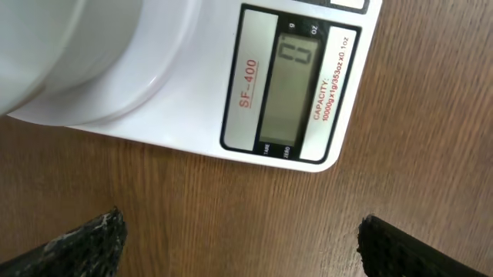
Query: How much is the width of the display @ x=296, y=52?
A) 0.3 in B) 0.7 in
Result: B) 0.7 in
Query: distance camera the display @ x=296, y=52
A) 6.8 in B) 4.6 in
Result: B) 4.6 in
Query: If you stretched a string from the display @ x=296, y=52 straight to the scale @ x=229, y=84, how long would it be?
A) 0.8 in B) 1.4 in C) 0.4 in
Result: B) 1.4 in
